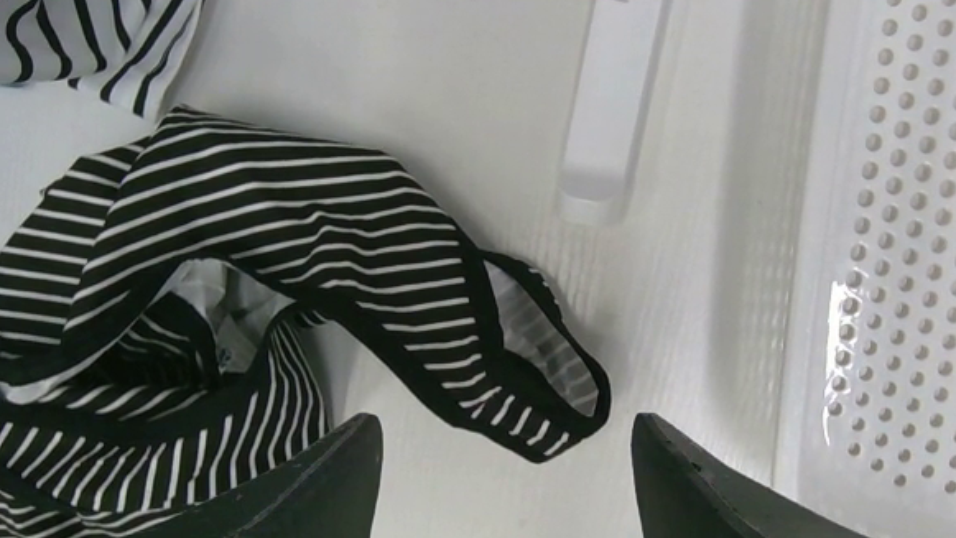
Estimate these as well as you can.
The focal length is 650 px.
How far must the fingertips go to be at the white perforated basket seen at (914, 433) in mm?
234 millimeters
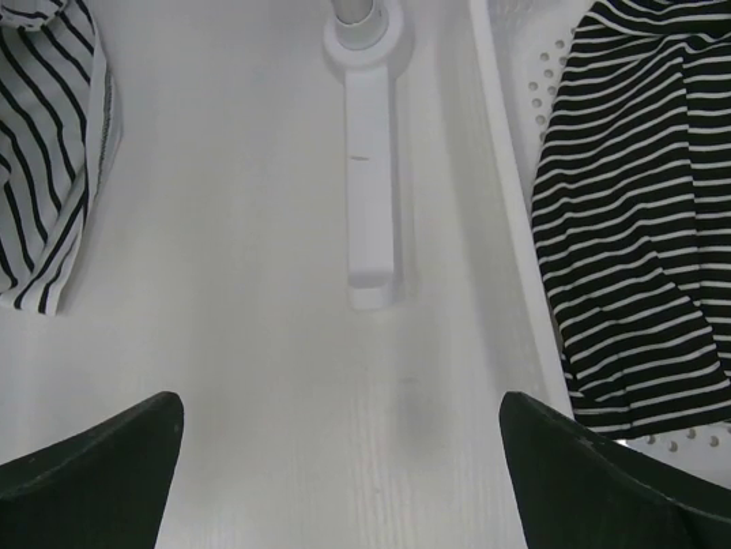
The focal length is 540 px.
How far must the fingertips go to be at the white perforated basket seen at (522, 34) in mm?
310 millimeters
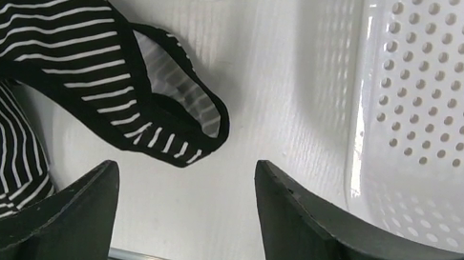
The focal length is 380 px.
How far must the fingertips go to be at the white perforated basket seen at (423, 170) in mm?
200 millimeters
